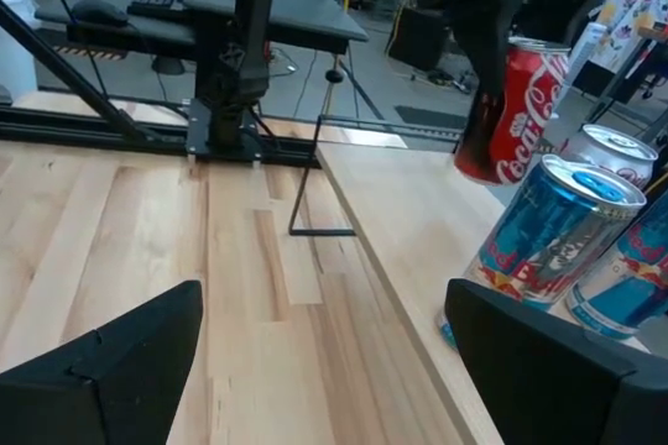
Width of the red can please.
0.063 m.
